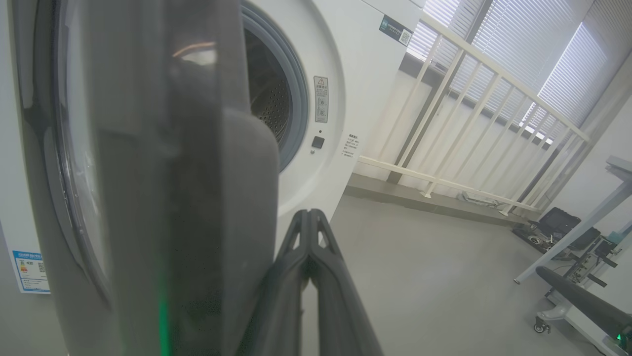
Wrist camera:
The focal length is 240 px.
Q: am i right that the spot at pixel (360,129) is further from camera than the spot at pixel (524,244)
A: No.
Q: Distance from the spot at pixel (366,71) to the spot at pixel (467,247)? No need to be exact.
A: 5 ft.
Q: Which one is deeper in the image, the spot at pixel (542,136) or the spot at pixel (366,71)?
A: The spot at pixel (542,136).
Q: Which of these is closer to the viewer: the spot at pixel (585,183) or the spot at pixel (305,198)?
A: The spot at pixel (305,198).
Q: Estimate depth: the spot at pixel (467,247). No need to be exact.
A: 5 ft.
